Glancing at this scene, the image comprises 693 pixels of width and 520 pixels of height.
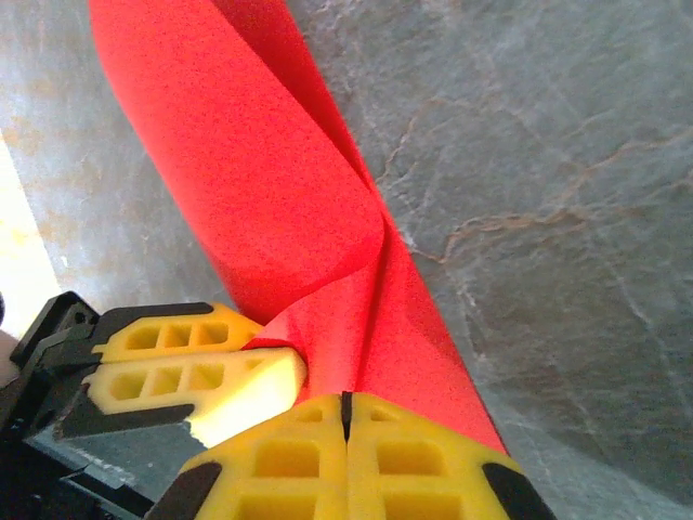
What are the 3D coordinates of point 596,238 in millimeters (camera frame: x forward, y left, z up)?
(70, -41, 3)

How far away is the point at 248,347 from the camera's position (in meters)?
0.138

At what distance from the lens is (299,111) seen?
4.41 inches

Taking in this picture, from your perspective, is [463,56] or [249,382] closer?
[463,56]

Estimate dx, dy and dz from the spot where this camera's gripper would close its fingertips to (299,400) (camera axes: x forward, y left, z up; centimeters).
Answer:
(4.9, 1.8, -1.3)

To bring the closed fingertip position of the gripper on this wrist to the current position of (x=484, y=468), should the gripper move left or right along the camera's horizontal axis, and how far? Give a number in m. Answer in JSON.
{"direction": "right", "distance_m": 0.019}

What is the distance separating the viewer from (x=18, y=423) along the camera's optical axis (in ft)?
0.407

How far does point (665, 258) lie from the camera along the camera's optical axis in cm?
6.4

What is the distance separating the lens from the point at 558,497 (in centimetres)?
9.0

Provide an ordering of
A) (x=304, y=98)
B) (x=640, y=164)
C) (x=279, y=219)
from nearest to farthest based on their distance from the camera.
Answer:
(x=640, y=164) → (x=304, y=98) → (x=279, y=219)

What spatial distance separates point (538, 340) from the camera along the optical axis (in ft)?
0.272

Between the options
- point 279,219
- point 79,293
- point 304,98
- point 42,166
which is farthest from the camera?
point 79,293

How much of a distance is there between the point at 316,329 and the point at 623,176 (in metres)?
0.090

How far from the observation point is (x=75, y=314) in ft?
0.561

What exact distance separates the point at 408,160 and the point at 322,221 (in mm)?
35

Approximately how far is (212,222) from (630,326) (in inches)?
5.34

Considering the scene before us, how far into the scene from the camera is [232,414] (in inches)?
4.89

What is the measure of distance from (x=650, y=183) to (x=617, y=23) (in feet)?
0.077

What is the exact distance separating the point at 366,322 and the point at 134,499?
10.5cm

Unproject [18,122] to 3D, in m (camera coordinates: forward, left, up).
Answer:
(0.439, 0.348, 0.140)

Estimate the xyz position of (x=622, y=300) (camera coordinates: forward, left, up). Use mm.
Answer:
(70, -45, -7)

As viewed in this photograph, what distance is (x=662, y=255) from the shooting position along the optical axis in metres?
0.064

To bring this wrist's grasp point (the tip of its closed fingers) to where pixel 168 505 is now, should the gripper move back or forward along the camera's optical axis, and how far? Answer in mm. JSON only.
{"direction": "back", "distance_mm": 39}

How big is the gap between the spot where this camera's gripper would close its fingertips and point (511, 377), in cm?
3.5

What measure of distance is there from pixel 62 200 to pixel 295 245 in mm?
363

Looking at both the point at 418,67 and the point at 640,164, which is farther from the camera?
the point at 418,67

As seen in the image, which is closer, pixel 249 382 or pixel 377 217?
pixel 377 217
